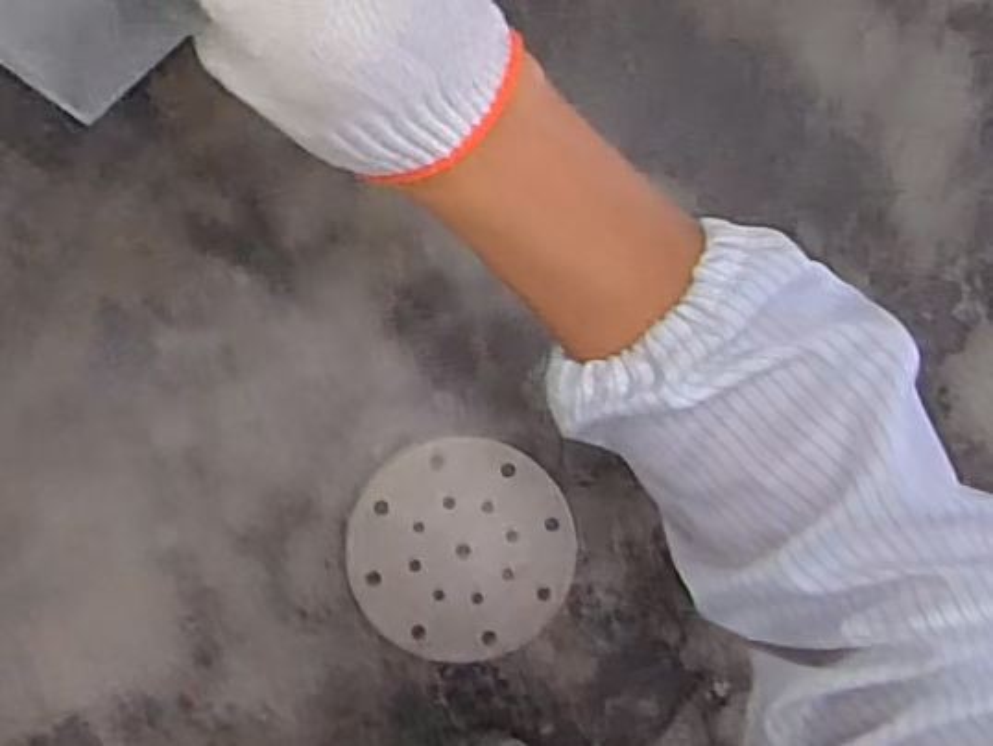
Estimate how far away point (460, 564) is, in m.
0.681
